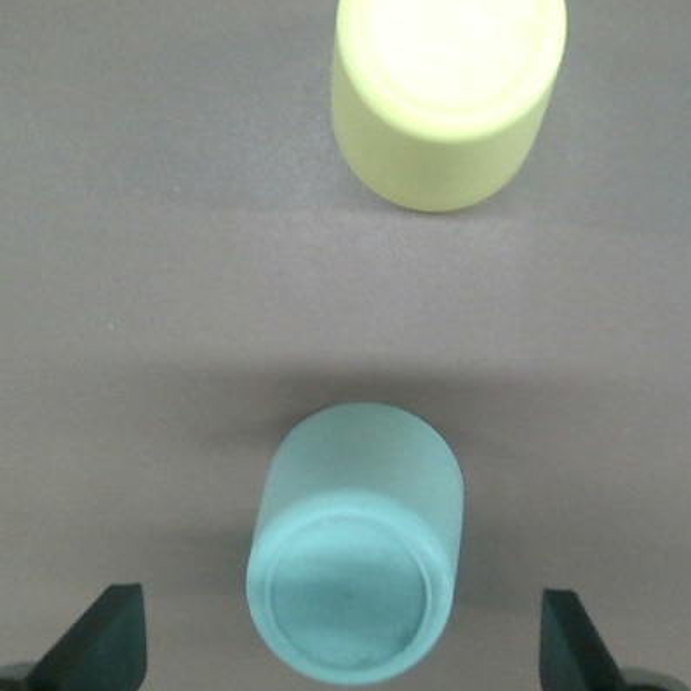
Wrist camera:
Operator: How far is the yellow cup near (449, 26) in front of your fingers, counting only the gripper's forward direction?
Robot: 0.6 inches
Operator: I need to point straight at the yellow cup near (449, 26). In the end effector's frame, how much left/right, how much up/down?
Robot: right 1.0 inches, then up 5.5 inches
